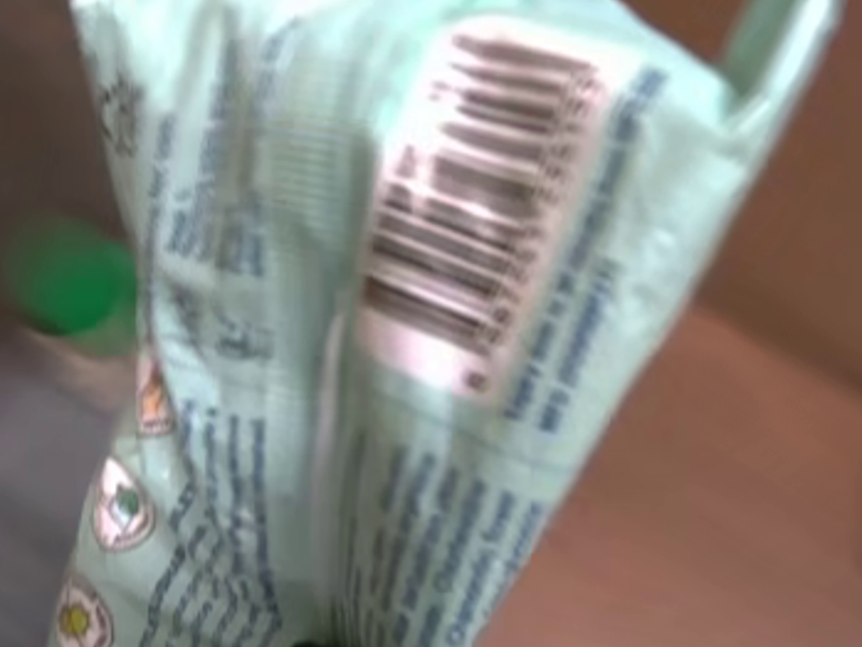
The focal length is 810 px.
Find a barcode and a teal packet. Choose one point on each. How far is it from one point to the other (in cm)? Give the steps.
Barcode: at (485, 154), depth ≈ 7.5 cm
Teal packet: at (435, 166), depth ≈ 7.6 cm
Gap in the image plane ≈ 0.5 cm
Depth gap = 7.6 - 7.5 = 0.1 cm
Total distance = √(gap in the image plane² + depth gap²) = √(0.5² + 0.1²) = 0.5 cm
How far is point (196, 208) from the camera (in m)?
0.087
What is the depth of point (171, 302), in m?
0.091
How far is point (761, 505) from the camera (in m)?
0.554
